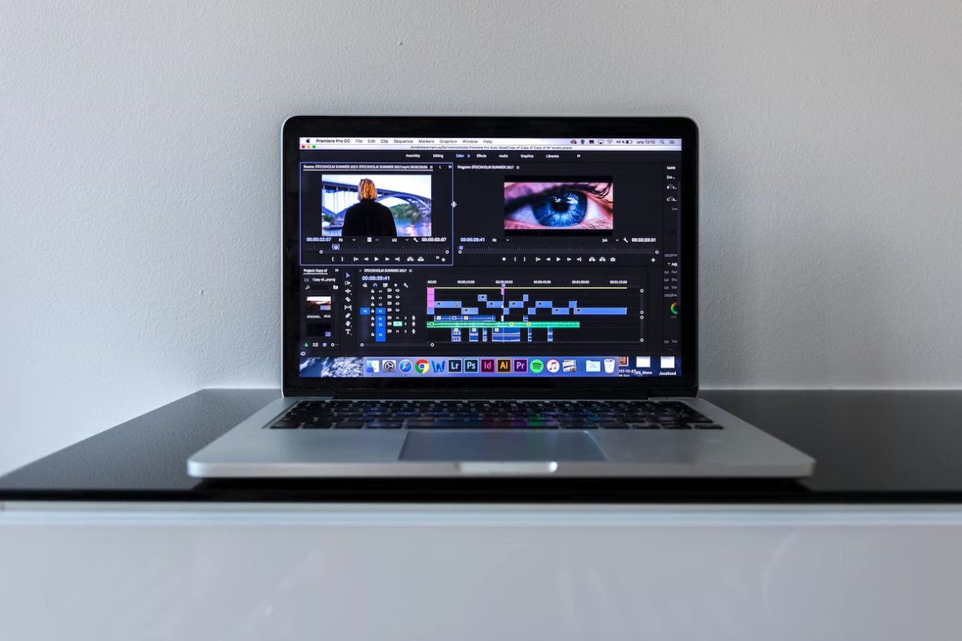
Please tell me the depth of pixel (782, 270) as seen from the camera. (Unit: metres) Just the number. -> 0.699
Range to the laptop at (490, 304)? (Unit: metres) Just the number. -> 0.613
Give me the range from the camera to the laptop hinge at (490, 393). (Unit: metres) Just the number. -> 0.605
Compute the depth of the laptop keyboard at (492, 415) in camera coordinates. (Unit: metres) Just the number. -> 0.543
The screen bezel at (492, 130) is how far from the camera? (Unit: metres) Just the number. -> 0.608
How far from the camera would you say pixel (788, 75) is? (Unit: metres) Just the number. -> 0.687
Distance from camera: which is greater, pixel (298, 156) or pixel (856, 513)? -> pixel (298, 156)
